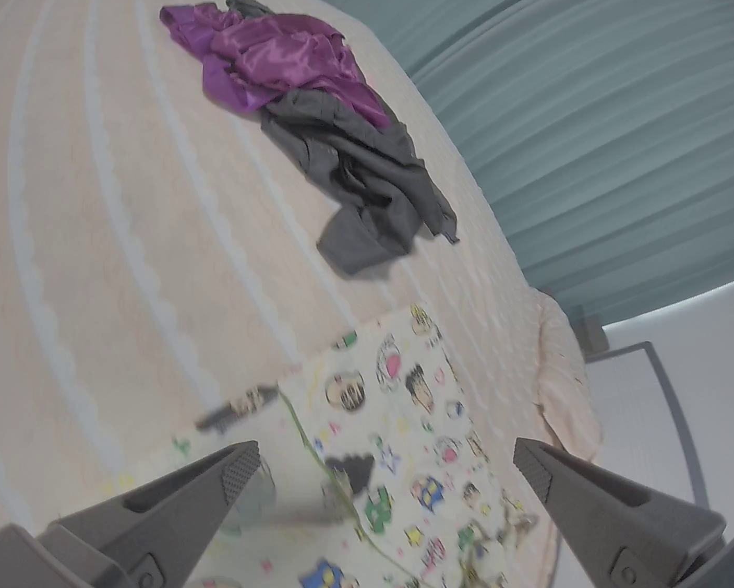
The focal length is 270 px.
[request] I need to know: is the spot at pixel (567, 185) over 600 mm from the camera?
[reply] yes
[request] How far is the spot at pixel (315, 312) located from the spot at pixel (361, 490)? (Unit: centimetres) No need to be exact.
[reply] Around 17 cm.
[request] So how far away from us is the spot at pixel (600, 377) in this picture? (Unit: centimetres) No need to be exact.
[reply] 89 cm from the camera.
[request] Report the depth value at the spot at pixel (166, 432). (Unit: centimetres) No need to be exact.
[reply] Roughly 14 cm.
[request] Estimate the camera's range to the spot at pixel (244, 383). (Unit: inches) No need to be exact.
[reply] 7 in or so.
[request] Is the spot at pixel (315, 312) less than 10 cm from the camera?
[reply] no
